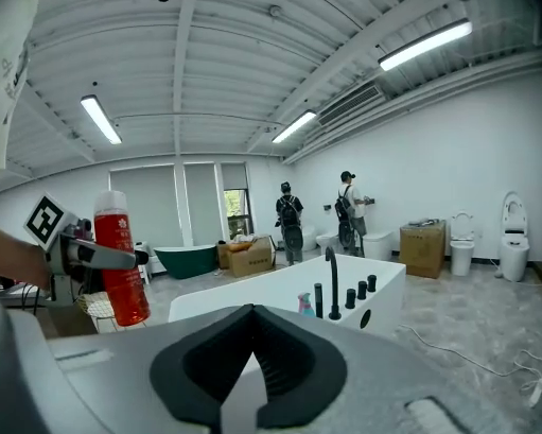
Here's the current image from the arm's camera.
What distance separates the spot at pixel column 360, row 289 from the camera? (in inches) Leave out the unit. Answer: 26.2
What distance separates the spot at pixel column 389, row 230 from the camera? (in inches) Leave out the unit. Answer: 102.8
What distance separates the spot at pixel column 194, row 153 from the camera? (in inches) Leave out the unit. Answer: 128.9
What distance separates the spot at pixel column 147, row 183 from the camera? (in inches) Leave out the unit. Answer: 117.9
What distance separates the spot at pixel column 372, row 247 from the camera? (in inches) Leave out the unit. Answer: 90.1
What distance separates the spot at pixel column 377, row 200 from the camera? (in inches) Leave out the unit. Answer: 110.6
